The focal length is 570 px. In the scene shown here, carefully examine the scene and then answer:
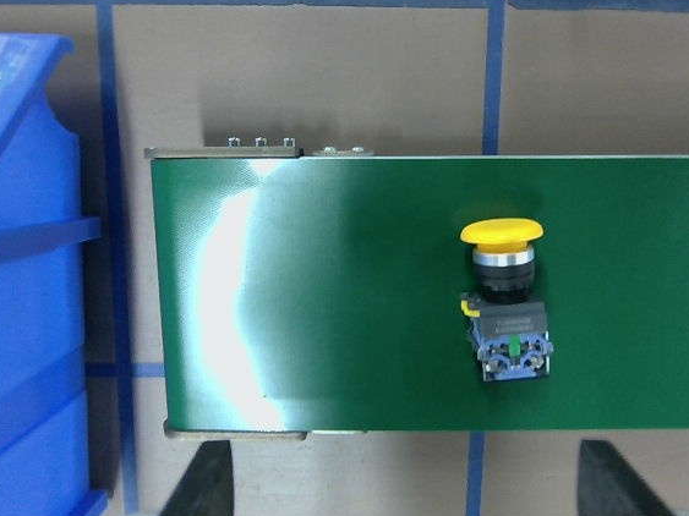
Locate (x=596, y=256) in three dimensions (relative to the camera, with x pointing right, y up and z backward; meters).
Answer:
(0.133, 0.001, -0.295)

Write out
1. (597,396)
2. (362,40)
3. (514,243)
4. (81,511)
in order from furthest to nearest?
1. (81,511)
2. (362,40)
3. (597,396)
4. (514,243)

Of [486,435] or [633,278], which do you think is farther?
[486,435]

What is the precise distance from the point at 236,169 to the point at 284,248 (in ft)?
0.157

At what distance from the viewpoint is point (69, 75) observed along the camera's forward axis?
358mm

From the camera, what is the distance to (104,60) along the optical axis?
1.167 ft

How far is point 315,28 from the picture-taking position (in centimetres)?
34.7

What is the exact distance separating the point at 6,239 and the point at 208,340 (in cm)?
10.8

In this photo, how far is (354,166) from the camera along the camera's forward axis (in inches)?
11.47

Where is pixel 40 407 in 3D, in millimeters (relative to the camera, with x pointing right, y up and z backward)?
(-174, -86, -333)

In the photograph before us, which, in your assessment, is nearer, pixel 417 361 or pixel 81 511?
pixel 417 361

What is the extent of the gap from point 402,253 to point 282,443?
0.178 meters

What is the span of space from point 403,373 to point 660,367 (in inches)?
5.49

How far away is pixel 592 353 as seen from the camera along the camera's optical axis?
0.303 m

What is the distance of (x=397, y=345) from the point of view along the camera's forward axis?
307 millimetres

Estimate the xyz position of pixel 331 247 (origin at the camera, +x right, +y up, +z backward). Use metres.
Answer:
(-0.007, 0.006, -0.300)

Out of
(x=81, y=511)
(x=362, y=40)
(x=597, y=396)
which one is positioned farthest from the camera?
(x=81, y=511)

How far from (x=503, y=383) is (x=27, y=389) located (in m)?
0.260

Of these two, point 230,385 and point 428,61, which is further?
point 428,61

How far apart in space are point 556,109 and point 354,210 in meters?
0.153

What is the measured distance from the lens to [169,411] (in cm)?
31.9

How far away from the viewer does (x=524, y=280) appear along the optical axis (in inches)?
11.30

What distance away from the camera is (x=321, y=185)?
294 millimetres
